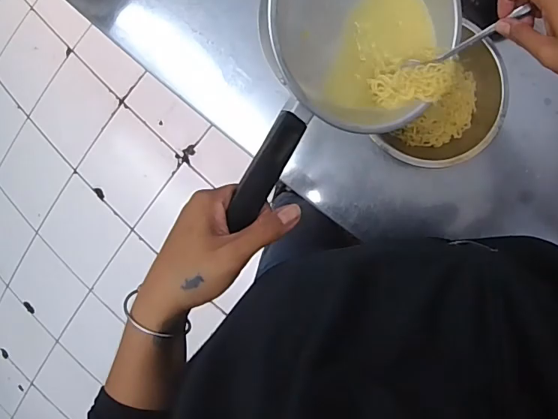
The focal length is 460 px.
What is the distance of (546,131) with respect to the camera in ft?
1.706

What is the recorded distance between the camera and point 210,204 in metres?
0.342

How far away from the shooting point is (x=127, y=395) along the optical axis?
0.342 metres

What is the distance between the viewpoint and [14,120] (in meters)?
1.572

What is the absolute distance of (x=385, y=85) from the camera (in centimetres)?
41.0

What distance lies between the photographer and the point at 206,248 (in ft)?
1.049

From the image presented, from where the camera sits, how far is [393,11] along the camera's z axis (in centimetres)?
40.1

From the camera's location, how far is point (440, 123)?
503 mm

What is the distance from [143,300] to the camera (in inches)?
12.99
